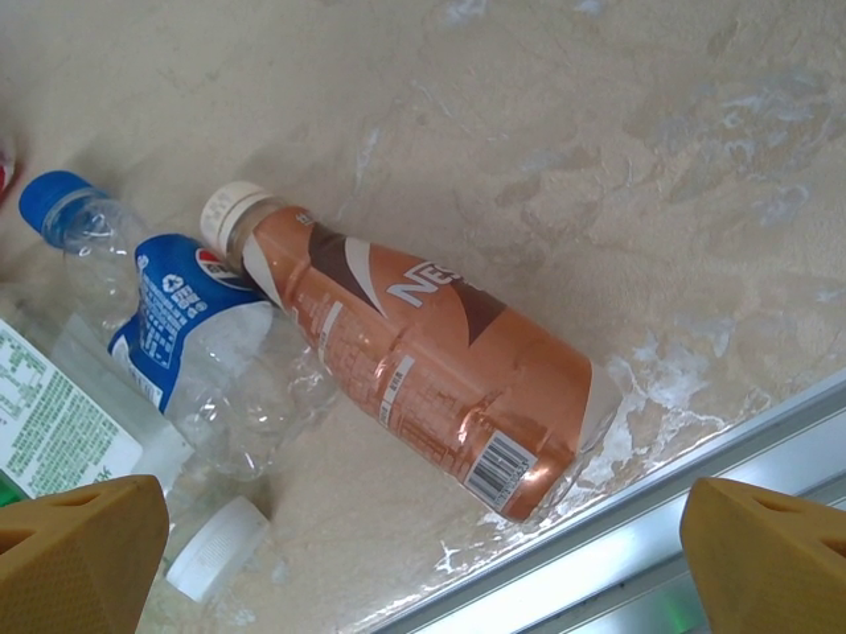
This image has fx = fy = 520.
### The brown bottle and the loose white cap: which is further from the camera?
the loose white cap

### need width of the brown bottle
approx. 5.3 cm

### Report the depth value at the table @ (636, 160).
approx. 19.6 cm

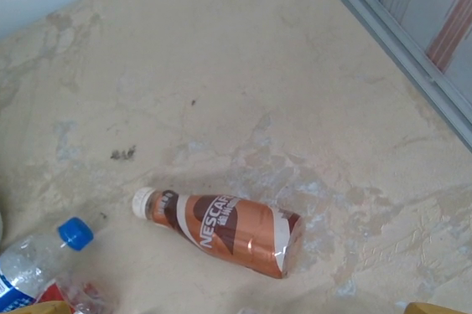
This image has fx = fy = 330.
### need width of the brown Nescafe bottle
approx. 5.2 cm

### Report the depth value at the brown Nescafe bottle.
approx. 26.9 cm

